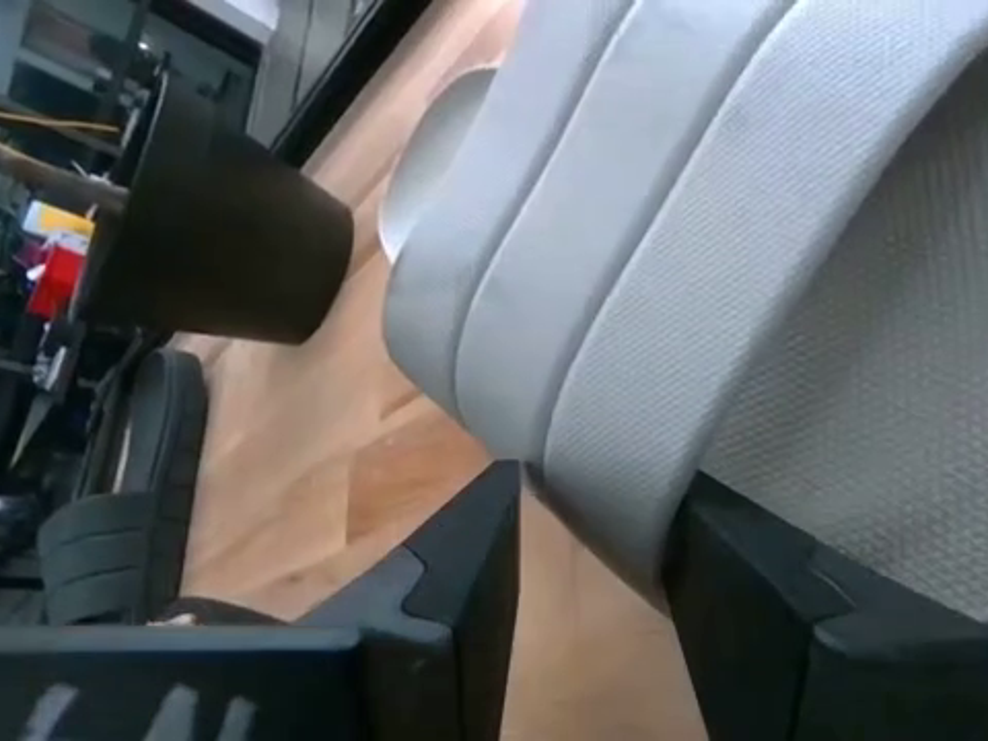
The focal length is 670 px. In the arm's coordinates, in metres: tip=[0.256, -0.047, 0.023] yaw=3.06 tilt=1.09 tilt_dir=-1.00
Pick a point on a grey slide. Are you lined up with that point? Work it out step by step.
Grey slide: at (787, 266)
Spot straight below the gripper: (594, 484)
Error right in the image ≈ 0.043 m
Error up in the image ≈ 0.019 m
Image right, in the arm's axes = (cos(yaw), sin(yaw)) = (cos(3.06), sin(3.06)) = (-0.997, 0.082)
Image up, in the arm's axes = (-sin(yaw), cos(yaw)) = (-0.082, -0.997)
Move = error right × image right + error up × image up = 0.043 × (-0.997, 0.082) + 0.019 × (-0.082, -0.997) = (-0.044, -0.015) m
Target = tip + move = (0.256, -0.047) + (-0.044, -0.015) = (0.212, -0.062) m
Distance to move = √((-0.044)² + (-0.015)²) = 0.046 m
Lined up (within 0.02 m)? 0.046 ≥ 0.02, so no
